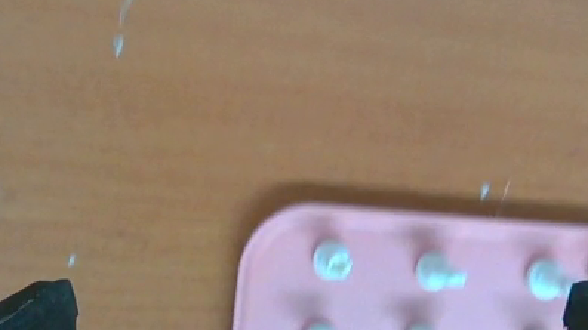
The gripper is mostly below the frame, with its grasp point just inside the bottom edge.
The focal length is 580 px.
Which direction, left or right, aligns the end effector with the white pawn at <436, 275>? Right.
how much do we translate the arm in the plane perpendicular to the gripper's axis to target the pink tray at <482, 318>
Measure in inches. Right 3.3 inches and down 6.1 inches.
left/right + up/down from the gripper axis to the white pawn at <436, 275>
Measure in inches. Right 2.3 inches and down 5.2 inches.
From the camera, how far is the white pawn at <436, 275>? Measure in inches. 11.7 inches.
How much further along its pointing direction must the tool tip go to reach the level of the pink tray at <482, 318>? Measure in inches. 6.1 inches.
